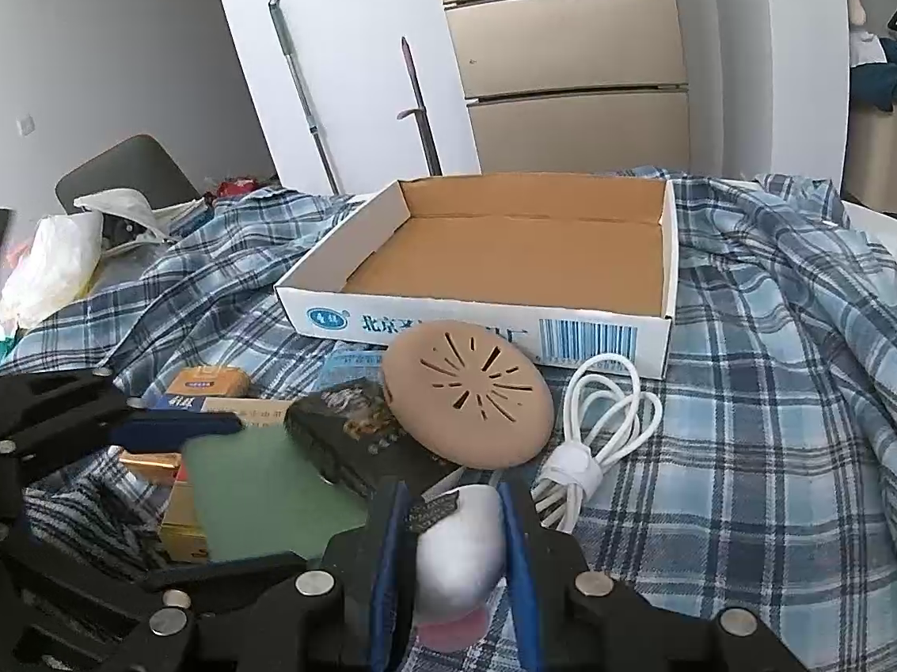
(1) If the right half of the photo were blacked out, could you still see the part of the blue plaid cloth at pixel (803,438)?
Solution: no
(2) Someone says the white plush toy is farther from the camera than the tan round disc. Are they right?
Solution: no
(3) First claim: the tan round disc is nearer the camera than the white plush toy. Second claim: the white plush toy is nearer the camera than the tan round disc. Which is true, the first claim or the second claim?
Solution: the second claim
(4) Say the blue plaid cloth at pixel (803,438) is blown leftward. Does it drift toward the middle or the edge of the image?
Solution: the middle
